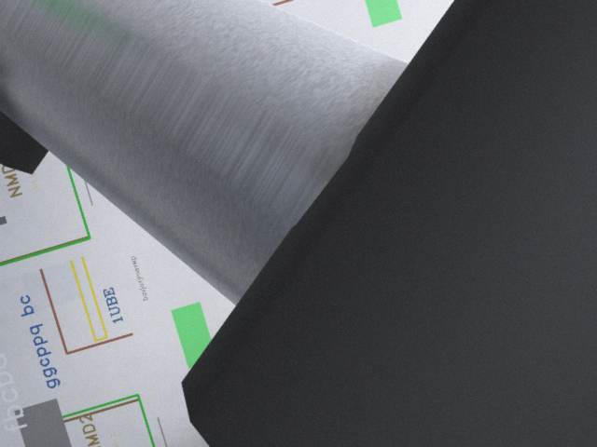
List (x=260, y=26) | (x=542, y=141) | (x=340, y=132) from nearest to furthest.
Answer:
(x=542, y=141) → (x=340, y=132) → (x=260, y=26)

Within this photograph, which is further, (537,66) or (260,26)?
(260,26)

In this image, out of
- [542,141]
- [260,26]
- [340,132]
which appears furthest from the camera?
[260,26]

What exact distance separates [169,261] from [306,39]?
0.382m

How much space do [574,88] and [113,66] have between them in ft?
0.465

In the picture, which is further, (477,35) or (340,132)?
(340,132)

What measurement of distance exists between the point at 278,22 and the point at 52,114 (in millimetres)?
79

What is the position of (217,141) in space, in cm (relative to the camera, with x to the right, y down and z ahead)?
(-1.9, -1.9, 22.8)

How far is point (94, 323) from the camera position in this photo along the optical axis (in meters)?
0.610

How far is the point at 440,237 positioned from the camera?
16.6cm

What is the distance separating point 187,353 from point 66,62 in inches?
13.90

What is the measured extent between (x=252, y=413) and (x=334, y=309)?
0.024 metres

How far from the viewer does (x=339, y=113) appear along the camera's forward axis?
0.211 metres

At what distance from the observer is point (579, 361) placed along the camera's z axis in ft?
0.517

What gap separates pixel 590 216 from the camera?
0.158 metres

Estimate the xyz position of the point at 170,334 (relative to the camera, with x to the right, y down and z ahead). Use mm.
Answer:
(-79, 69, 611)

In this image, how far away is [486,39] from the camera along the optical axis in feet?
0.584

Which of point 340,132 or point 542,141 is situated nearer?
point 542,141

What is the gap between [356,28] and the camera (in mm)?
603

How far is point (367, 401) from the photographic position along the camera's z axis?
16.4 centimetres

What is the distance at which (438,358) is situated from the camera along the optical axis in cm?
16.1

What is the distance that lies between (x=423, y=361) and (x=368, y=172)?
1.54 inches

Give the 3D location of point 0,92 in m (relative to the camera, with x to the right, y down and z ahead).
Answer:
(-0.098, -0.043, 0.326)
